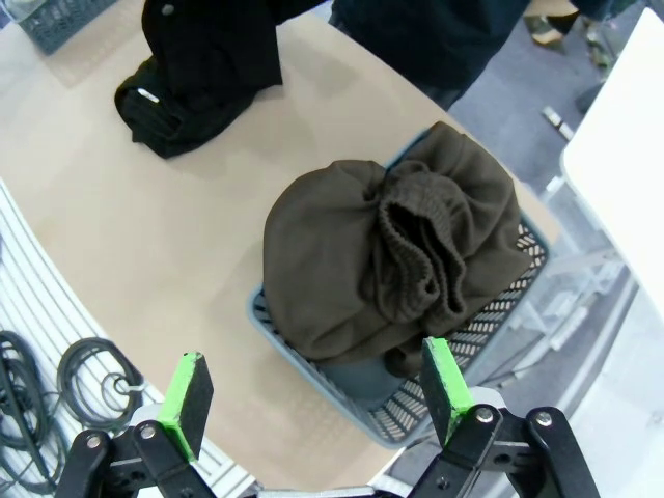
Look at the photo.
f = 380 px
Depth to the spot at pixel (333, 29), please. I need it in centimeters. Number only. 58
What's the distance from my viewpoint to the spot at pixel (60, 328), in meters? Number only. 0.57
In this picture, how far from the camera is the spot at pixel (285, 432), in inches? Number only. 18
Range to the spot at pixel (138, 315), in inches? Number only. 18
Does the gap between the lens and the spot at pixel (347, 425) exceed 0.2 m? Yes
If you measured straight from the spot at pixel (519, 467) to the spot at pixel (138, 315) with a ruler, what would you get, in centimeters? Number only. 49
